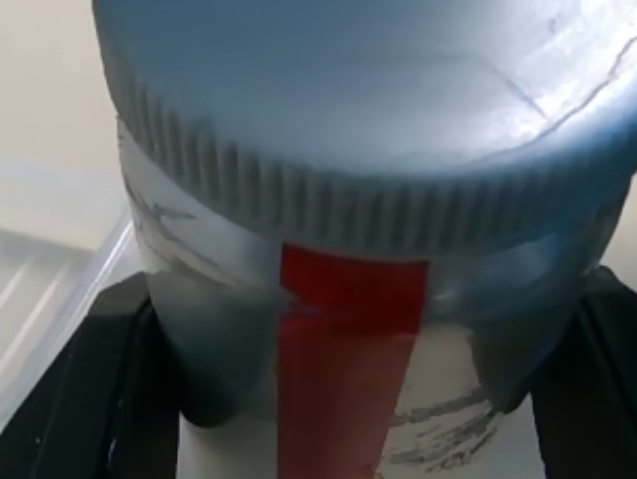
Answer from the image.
Prompt: i need the depth for pixel (157, 283)
Measure in meters. Just the number.
Response: 0.090

Prompt: i need the depth for pixel (63, 183)
Measure in meters. Just the number.
Response: 0.297

Prompt: i need the depth for pixel (328, 346)
Measure in meters. Just the number.
Response: 0.078

Prompt: i need the depth for pixel (26, 24)
Measure in meters. Just the number.
Response: 0.375

Prompt: i need the depth for pixel (253, 151)
Measure in meters. Just the number.
Response: 0.060

